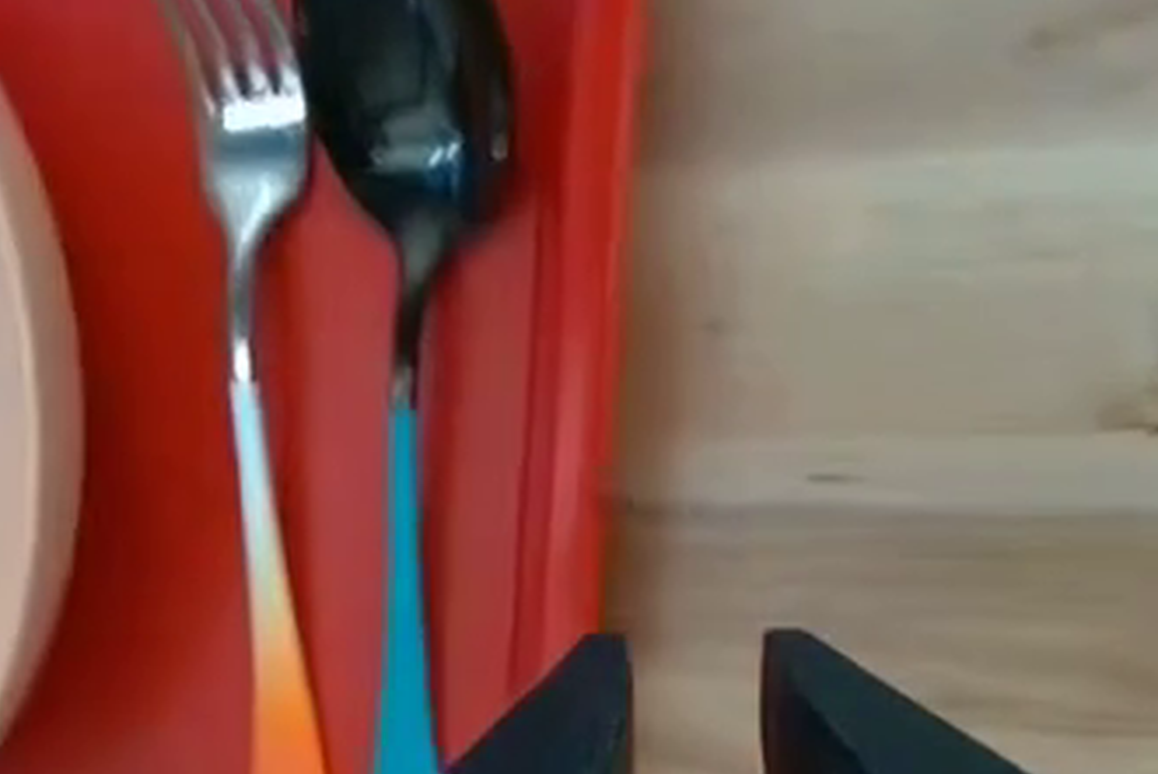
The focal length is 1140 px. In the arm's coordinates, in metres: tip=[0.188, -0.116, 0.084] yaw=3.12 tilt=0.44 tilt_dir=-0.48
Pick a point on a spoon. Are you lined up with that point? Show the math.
Spoon: at (404, 36)
Where the gripper would land: (874, 502)
Offset right in the image: about -0.083 m
Offset up in the image: about 0.080 m
Image right, in the arm's axes = (cos(yaw), sin(yaw)) = (cos(3.12), sin(3.12)) = (-1.000, 0.022)
Image up, in the arm's axes = (-sin(yaw), cos(yaw)) = (-0.022, -1.000)
Move = offset right * image right + offset up * image up = -0.083 * (-1.000, 0.022) + 0.080 * (-0.022, -1.000) = (0.081, -0.082) m
Goal = tip + move = (0.188, -0.116) + (0.081, -0.082) = (0.269, -0.198) m
Distance to move = sqrt(0.081^2 + (-0.082)^2) = 0.115 m
Lined up (within 0.02 m)? 0.115 >= 0.02, so no
